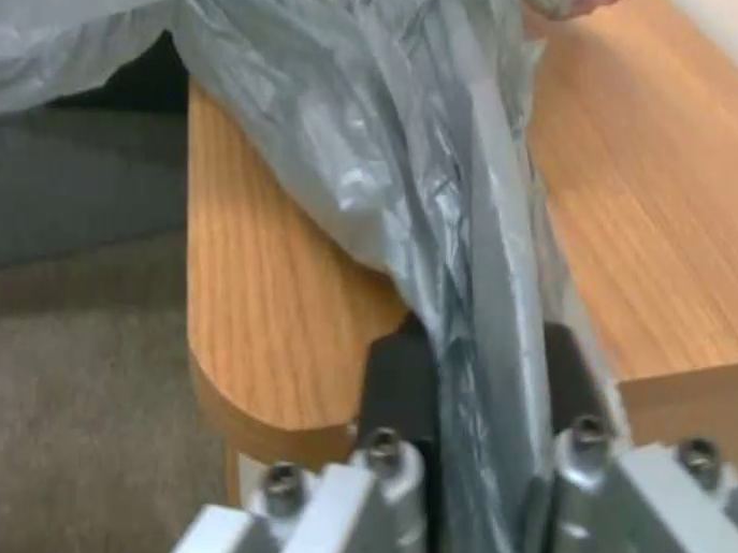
Tell me how far into the scene point 404,201 sits, measured from the camera. Measure in metres.

0.126 m, roughly.

From where this photo was taken, how far away is point 273,150, in metres?

Its depth is about 0.148 m.

Please identify which of point 480,141 and point 46,349 is nearest the camera.

Should be point 480,141.

Can you tell if point 718,267 is closer to the camera than point 124,88? Return a boolean.

True

Tell me the distance from the camera to point 708,428. Measure in metres.

About 0.159 m.

Estimate the real-world distance between point 404,201 and point 46,349. Measure in metres.

Somewhere around 0.632 m.

distance point 480,141 and point 718,267
Measure in metres.

I'd say 0.122 m.

How far is point 708,428 away from point 273,150, in metres?

0.152 m

